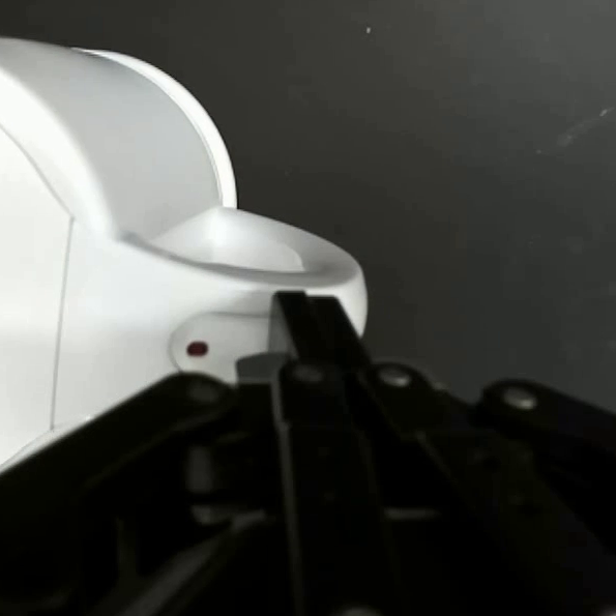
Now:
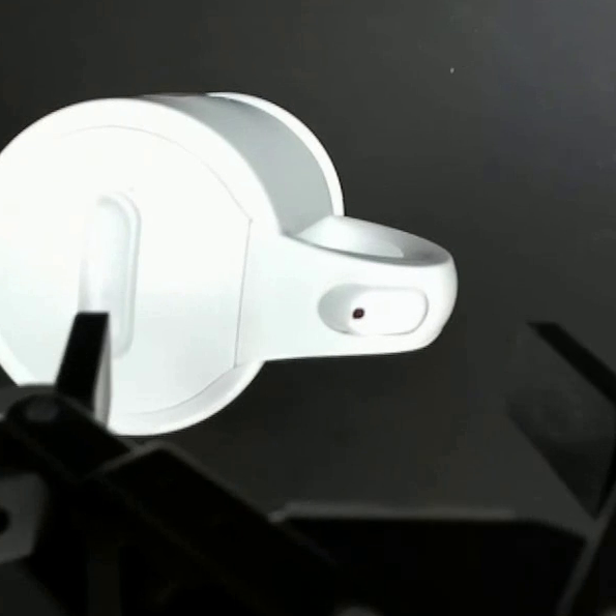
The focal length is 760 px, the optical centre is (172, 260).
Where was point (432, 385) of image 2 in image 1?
hidden
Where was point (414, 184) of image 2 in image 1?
[324, 173]
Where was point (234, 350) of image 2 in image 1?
[50, 406]
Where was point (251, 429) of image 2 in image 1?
hidden
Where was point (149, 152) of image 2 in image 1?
out of view
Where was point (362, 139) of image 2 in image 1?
[263, 115]
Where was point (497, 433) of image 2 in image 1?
hidden
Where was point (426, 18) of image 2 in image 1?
out of view
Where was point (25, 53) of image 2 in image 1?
out of view
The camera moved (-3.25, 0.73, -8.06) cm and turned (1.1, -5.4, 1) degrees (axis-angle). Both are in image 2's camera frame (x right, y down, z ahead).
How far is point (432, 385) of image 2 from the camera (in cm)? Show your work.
Same point in image 1: hidden, so can't triangulate
Depth ≈ 42.4 cm
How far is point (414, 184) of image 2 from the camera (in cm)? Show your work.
Same point in image 1: (324, 173)
Lens distortion: small
Without the rotation = (324, 173) rotated by (-1.1, 5.4, -1) degrees = (398, 183)
Disparity in x = 398 − 414 = -16 px
Pixels from centre = 398 − 172 = 226 px
Depth = (focal length × move right − pixels from centre × move ahead) / disparity = (760 × (-3.25) − 226 × (-8.06)) / (-16) = (-2470 − (-1821.56)) / (-16) = -648.44 / (-16) = 40.5 cm
